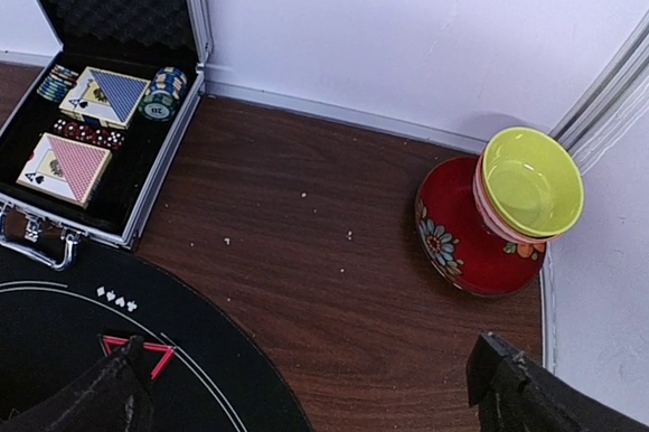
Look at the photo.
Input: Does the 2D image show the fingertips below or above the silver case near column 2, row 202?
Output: Below
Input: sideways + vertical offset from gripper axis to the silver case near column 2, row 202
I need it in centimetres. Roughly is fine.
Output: Left 30 cm, down 6 cm
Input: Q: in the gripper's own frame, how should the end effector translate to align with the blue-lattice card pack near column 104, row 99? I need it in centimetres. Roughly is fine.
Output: Left 22 cm, up 0 cm
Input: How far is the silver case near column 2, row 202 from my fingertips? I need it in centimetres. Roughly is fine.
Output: 36 cm
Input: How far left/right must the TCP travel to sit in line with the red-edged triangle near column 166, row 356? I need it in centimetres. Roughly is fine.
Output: Left 12 cm
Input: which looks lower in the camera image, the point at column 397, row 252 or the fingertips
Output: The fingertips
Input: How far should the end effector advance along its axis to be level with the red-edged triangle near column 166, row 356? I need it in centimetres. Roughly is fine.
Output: 12 cm
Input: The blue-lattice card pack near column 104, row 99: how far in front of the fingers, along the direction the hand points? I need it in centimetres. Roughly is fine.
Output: 30 cm
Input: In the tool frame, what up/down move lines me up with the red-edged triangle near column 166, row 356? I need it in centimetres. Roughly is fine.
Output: Down 16 cm
